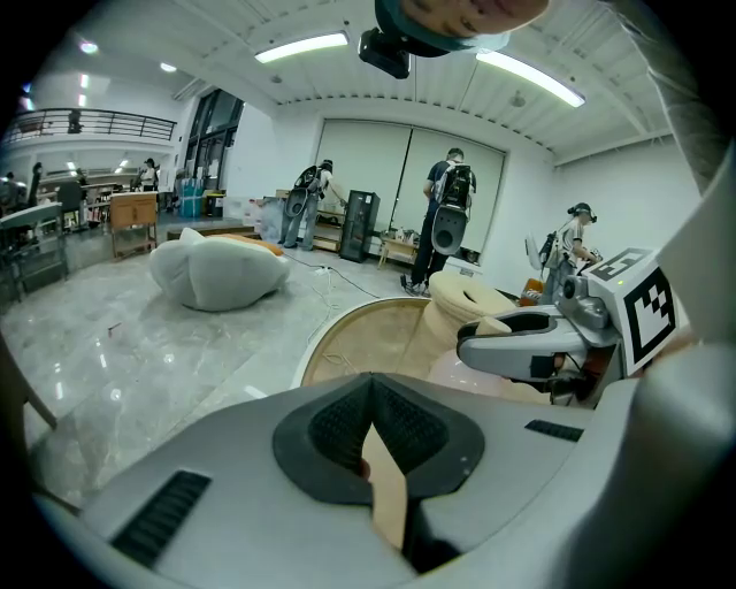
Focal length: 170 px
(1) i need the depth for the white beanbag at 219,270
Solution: 72 cm.
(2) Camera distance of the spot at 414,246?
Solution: 239 cm.
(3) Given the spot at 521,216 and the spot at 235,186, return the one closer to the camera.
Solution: The spot at 521,216.
